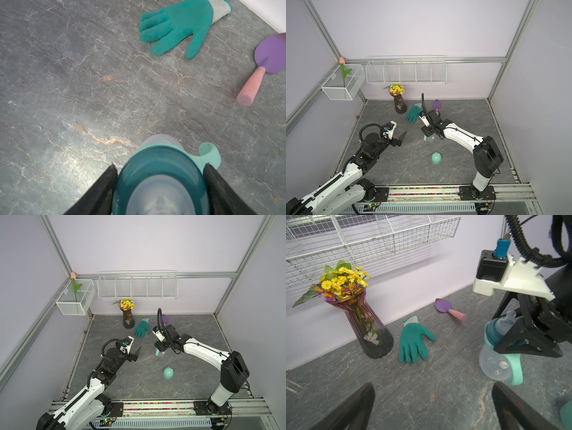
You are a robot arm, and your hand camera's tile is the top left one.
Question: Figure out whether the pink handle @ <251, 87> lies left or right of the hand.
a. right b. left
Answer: a

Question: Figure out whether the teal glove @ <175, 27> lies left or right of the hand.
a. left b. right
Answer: b

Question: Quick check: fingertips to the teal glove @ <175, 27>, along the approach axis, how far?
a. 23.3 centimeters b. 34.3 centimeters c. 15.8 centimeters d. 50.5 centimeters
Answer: a

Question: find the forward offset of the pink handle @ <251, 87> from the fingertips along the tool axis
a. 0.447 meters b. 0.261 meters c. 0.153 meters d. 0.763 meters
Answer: c

